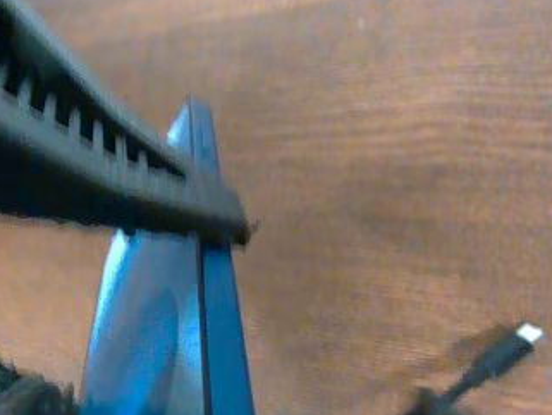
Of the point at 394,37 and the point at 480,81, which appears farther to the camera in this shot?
the point at 394,37

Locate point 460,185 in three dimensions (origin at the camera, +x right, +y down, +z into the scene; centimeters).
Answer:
(7.7, -0.9, 24.1)

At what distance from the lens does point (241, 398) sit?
0.083 m

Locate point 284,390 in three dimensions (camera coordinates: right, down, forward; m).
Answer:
(0.003, 0.077, 0.235)

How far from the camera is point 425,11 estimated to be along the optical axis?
28.9 cm

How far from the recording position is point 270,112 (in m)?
0.306

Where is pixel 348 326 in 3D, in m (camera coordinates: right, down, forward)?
(0.030, 0.049, 0.236)

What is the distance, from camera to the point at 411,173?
0.253 meters

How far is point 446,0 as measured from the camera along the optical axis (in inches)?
11.30

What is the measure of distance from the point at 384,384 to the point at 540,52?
0.519 ft

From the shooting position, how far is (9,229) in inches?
14.38

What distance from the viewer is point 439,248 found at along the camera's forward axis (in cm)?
23.4

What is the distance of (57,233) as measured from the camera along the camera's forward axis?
13.45 inches

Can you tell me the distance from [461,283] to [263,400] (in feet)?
0.310

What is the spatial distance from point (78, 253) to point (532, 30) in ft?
0.870

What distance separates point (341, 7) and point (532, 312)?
0.194m

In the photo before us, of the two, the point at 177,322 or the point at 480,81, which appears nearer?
the point at 177,322

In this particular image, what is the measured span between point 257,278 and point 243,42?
0.155 metres

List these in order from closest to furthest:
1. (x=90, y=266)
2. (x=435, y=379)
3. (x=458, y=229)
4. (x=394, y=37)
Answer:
(x=435, y=379) < (x=458, y=229) < (x=394, y=37) < (x=90, y=266)

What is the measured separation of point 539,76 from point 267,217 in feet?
0.444

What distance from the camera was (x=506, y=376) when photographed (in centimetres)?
20.3

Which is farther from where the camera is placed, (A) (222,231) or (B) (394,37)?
(B) (394,37)

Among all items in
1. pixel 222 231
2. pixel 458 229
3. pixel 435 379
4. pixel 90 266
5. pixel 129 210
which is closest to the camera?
pixel 129 210
